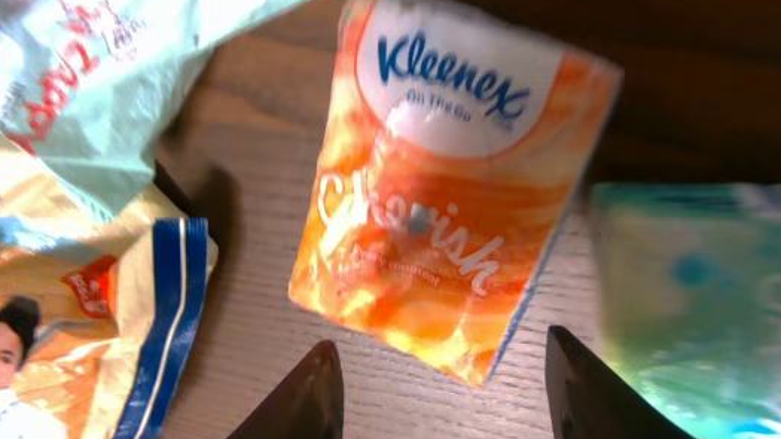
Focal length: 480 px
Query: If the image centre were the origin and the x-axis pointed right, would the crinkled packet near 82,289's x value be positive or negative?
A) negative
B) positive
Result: A)
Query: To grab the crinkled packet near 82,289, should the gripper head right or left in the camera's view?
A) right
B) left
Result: B)
